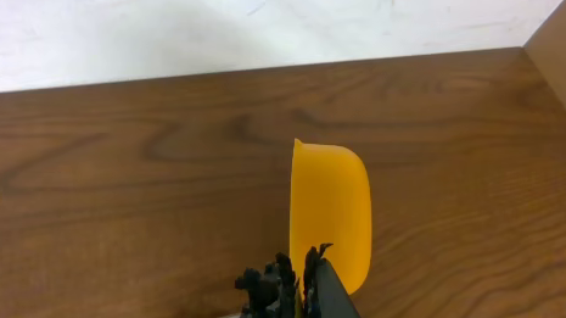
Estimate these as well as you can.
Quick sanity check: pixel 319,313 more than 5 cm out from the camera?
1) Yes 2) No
1) Yes
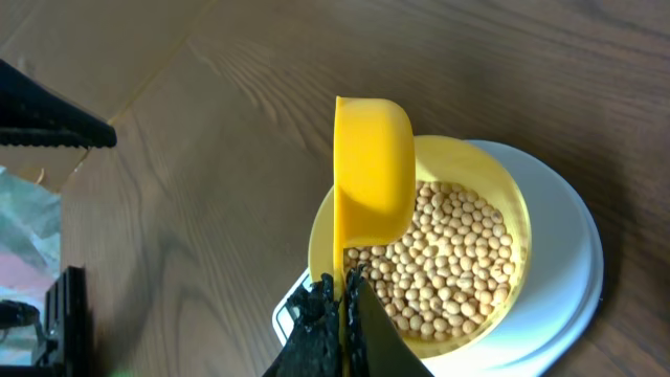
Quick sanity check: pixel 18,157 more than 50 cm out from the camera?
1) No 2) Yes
2) Yes
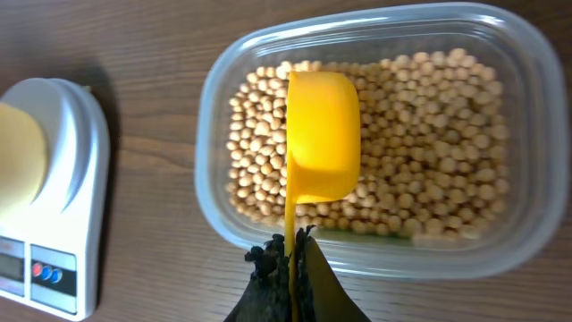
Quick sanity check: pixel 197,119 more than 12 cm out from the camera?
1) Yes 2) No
1) Yes
